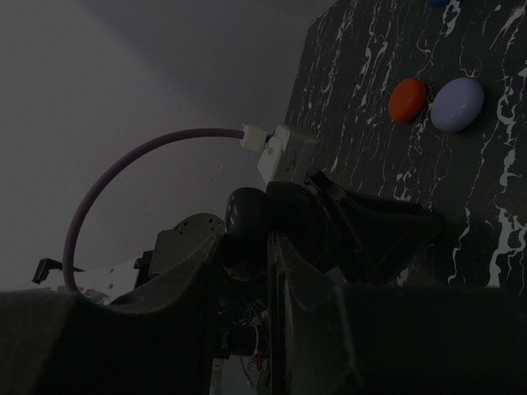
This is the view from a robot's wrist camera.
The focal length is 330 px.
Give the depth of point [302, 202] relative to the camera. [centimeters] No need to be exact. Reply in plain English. Point [302, 202] appears at a camera distance of 16 centimeters.
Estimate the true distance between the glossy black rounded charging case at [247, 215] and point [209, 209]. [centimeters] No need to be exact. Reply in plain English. The real-world distance between the glossy black rounded charging case at [247, 215] and point [209, 209] is approximately 79 centimeters.
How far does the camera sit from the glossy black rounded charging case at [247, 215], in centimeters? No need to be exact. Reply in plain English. The camera sees the glossy black rounded charging case at [247, 215] at a depth of 14 centimeters.
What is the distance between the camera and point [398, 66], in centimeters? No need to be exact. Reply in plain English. The estimated depth of point [398, 66] from the camera is 42 centimeters.
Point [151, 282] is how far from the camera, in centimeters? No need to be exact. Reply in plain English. The z-distance from the camera to point [151, 282] is 9 centimeters.
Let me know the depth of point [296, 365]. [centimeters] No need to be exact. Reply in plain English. Point [296, 365] has a depth from the camera of 6 centimeters.
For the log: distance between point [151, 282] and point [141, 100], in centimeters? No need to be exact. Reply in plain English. Point [151, 282] and point [141, 100] are 84 centimeters apart.
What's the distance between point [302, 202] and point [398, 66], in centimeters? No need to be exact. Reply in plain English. Point [398, 66] lies at a distance from point [302, 202] of about 35 centimeters.
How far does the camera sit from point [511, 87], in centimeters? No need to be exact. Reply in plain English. In camera coordinates, point [511, 87] has a depth of 26 centimeters.
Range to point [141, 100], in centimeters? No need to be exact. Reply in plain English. The photo places point [141, 100] at a depth of 83 centimeters.
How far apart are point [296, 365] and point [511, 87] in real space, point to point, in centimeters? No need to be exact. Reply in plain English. A string stretched from point [296, 365] to point [511, 87] would measure 30 centimeters.
